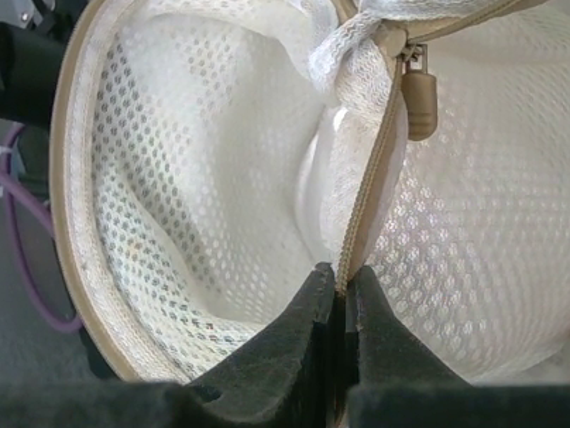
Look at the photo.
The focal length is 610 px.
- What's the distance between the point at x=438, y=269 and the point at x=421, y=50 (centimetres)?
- My estimate is 6.3 cm.
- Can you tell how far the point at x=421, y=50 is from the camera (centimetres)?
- It's 14.4 cm away.
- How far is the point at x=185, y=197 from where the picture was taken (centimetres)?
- Looks like 23.2 cm.
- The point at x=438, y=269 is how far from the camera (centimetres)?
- 17.2 cm.
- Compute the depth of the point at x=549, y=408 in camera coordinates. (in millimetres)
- The camera is 32 mm from the point at x=549, y=408.
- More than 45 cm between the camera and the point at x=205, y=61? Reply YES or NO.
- NO
